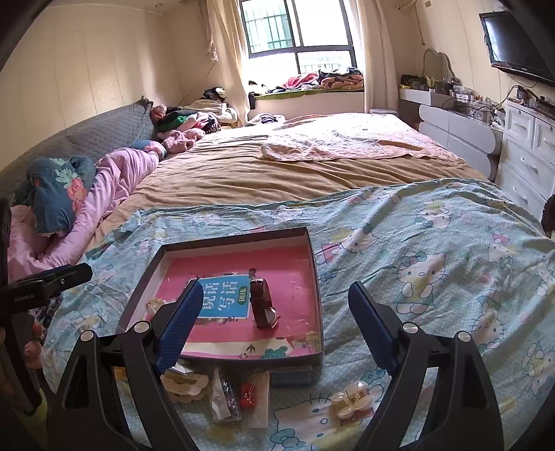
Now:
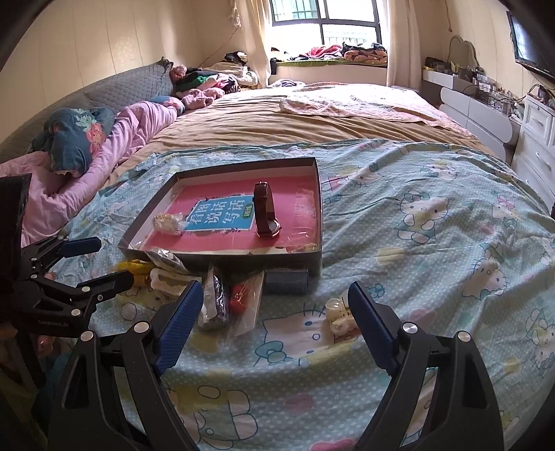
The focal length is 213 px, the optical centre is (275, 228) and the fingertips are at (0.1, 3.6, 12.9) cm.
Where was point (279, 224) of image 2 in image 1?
[276, 313]
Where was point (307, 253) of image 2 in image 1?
[309, 355]
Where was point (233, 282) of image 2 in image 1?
[240, 377]
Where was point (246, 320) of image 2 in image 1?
[258, 416]
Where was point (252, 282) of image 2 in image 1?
[258, 381]
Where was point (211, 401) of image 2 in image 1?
out of view
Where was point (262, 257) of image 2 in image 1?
[265, 360]
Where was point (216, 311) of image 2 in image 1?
[229, 412]
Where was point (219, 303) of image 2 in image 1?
[231, 404]
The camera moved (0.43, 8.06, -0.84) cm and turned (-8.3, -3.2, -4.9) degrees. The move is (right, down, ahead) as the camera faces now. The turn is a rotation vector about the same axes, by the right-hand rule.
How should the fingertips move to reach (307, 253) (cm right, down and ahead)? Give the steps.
Same point in image 1: (309, 355)
Lens distortion: too large to triangulate
Depth ≈ 21.5 cm
Right of the camera = (x - centre x) * depth / focal length = (307 - 275) * 21.5 / 213 = 3.2 cm
Down from the camera = (y - centre y) * depth / focal length = (253 - 228) * 21.5 / 213 = 2.5 cm
From the fingertips = (right, down, depth) - fingertips = (3.2, 2.5, 21.5) - (0.1, 3.6, 12.9) = (3.1, -1.1, 8.6) cm
Is that point where the fingertips would close? no
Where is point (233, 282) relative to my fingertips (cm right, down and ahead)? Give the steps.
Same point in image 1: (240, 377)
Lens distortion: too large to triangulate
Depth ≈ 23.9 cm
Right of the camera ≈ -4.8 cm
Down from the camera ≈ 6.3 cm
From the fingertips = (right, down, depth) - fingertips = (-4.8, 6.3, 23.9) - (0.1, 3.6, 12.9) = (-4.9, 2.7, 11.0) cm
Is that point where the fingertips would close? no
